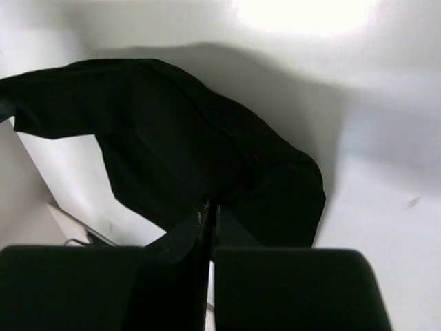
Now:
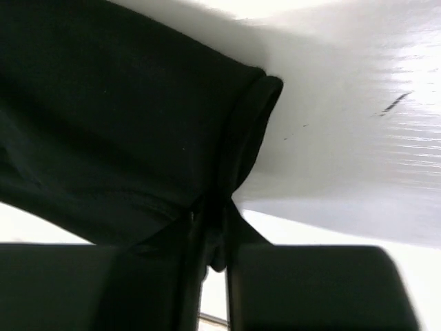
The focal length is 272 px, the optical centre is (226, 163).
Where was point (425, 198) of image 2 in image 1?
[421, 255]
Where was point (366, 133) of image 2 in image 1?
[394, 215]
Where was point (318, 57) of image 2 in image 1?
[378, 178]
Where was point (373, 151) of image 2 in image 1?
[397, 224]
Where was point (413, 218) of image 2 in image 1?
[414, 266]
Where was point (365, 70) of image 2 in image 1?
[398, 189]
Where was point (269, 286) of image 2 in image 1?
on the gripper
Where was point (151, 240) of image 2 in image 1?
on the gripper
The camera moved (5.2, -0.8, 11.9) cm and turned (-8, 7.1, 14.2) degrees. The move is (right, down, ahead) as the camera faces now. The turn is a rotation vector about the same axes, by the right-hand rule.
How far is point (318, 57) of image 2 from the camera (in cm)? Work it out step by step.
Match in image 1: (378, 178)
Lens distortion: small
With the camera's turn undone = (378, 178) rotated by (8, -7.1, -14.2) degrees = (333, 109)
Parallax in y = 109 - 57 = 52 px
Pixels from centre = 109 - 163 = -54 px
Depth = (focal length * move down - pixels from centre * move ahead) / parallax = (272 * (-0.8) - (-54) * 11.9) / 52 = (-217.6 - (-642.6)) / 52 = 425 / 52 = 8.2 cm
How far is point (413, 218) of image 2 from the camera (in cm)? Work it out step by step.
Match in image 1: (414, 266)
Lens distortion: small
With the camera's turn undone = (414, 266) rotated by (8, -7.1, -14.2) degrees = (376, 179)
Parallax in y = 179 - 218 = -39 px
Pixels from centre = 179 - 163 = 16 px
Depth = (focal length * move down - pixels from centre * move ahead) / parallax = (272 * (-0.8) - 16 * 11.9) / (-39) = (-217.6 - 190.4) / (-39) = -408 / (-39) = 10.5 cm
